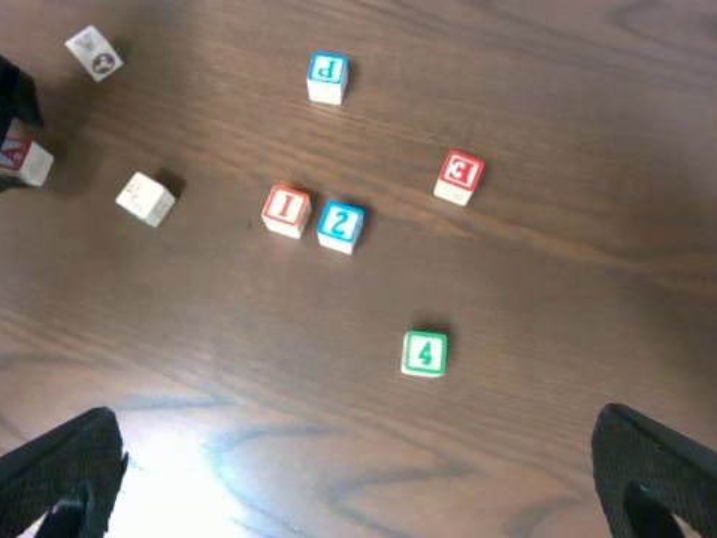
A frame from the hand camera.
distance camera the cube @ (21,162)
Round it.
40 centimeters
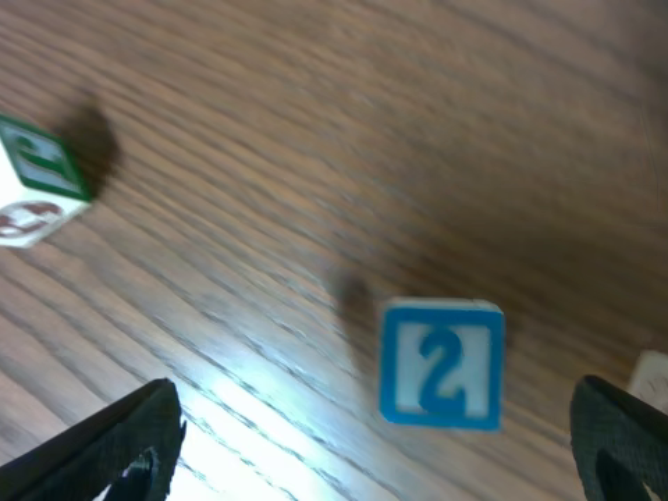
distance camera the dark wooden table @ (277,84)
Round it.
16 centimeters
